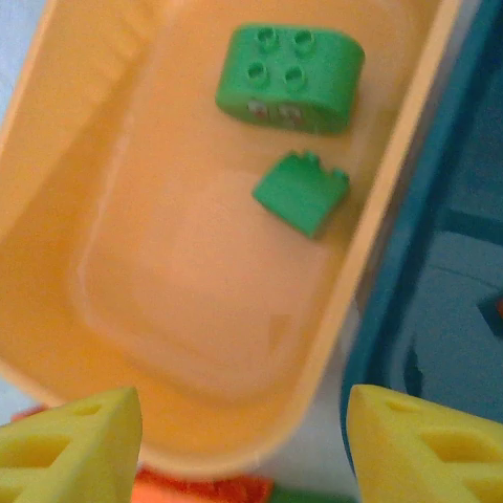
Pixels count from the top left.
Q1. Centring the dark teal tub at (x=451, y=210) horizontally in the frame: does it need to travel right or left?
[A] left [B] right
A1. A

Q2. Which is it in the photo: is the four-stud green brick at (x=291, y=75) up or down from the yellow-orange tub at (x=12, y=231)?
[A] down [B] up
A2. B

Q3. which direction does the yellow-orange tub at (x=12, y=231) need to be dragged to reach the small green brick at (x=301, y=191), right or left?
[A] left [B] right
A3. B

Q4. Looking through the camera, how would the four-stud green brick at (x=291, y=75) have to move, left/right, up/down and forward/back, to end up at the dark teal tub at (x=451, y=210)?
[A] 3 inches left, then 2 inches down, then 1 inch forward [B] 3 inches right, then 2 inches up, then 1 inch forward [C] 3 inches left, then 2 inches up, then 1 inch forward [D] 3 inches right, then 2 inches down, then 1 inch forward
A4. D

